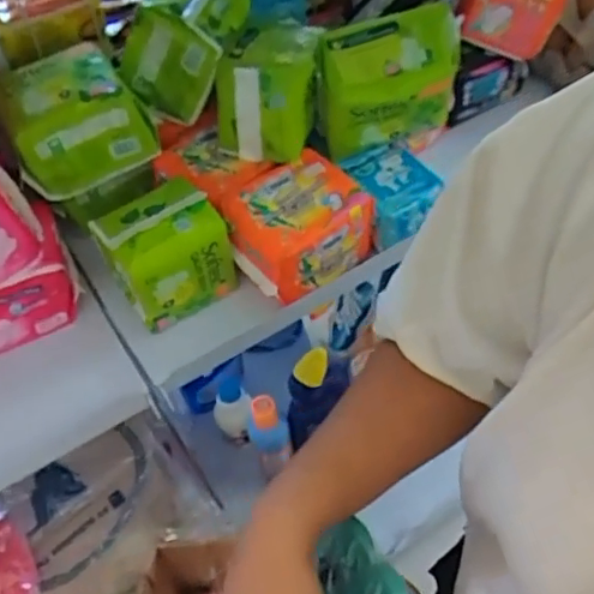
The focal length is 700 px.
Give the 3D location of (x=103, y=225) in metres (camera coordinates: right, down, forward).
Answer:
(-0.161, -0.060, 0.585)

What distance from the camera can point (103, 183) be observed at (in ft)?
2.178

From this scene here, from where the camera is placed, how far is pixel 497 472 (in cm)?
37.2

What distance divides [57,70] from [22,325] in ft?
0.747

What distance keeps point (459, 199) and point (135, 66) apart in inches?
15.98

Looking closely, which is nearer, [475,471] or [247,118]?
[475,471]

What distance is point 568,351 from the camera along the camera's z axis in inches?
12.02

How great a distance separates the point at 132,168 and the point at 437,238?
0.376 m

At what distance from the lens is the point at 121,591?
30.21 inches

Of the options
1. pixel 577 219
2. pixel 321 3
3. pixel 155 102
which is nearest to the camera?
pixel 577 219

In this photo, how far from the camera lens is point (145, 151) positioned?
2.151ft

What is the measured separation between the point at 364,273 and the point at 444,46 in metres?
0.222

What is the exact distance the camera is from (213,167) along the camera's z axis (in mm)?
654

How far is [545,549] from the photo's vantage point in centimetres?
33.2

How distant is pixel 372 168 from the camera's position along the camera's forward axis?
0.680 metres

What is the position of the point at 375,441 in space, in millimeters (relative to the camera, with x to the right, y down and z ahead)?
(48, 88, 428)

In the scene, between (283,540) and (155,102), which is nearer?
(283,540)

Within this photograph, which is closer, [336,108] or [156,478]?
[336,108]

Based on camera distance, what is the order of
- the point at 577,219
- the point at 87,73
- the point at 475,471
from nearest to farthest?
the point at 577,219 → the point at 475,471 → the point at 87,73

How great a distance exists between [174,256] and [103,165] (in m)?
0.134

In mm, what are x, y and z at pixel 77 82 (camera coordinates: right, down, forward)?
(-189, -185, 603)

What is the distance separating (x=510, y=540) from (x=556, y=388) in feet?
0.331

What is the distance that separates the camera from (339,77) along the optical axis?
0.611 m
